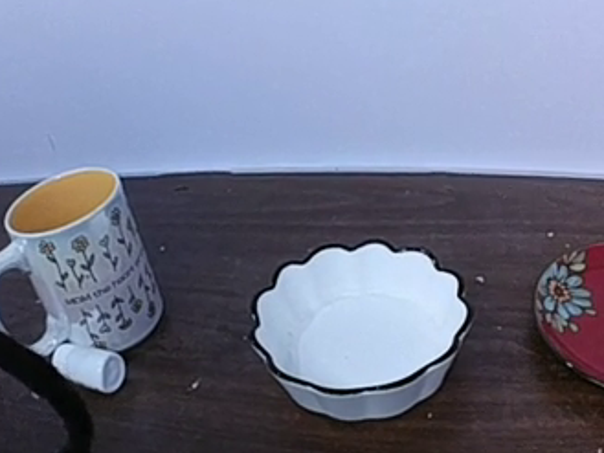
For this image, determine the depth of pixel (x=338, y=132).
64.0 centimeters
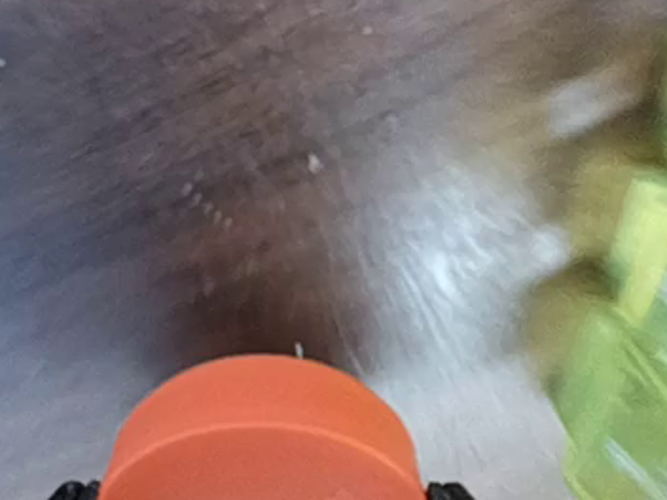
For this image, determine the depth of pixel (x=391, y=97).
10.7 centimeters
